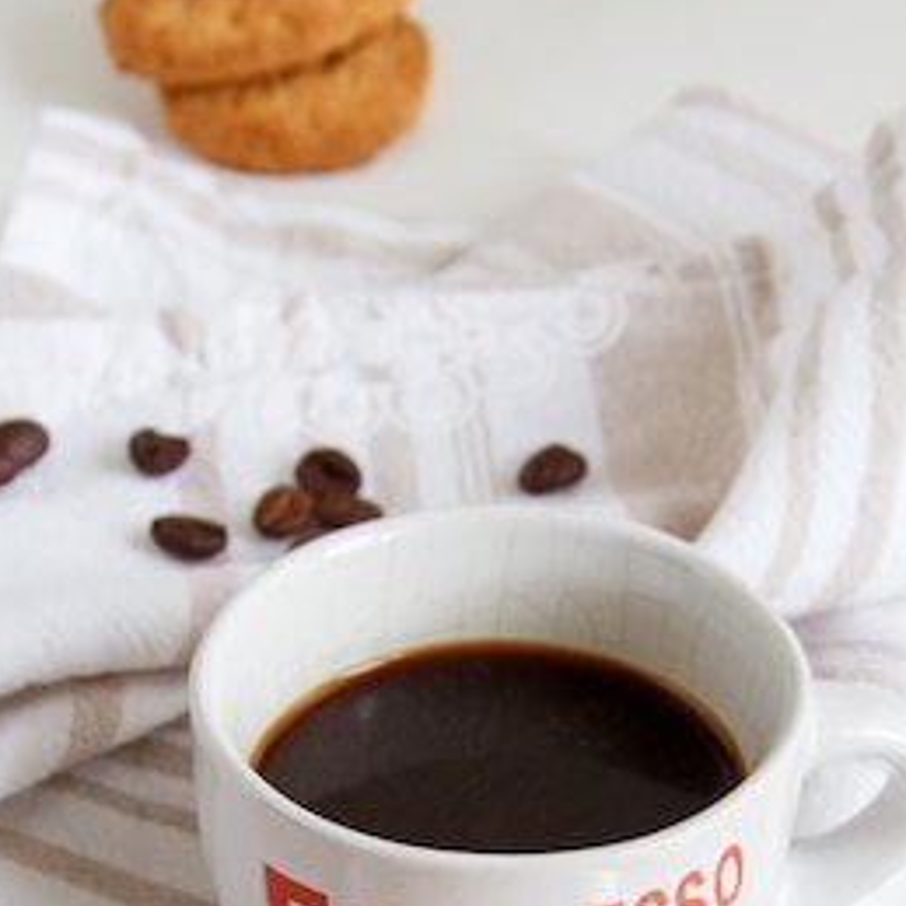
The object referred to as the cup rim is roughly 7.5 cm long.
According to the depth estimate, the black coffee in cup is 51.0 cm from the camera.
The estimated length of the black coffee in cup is 6.0 cm.
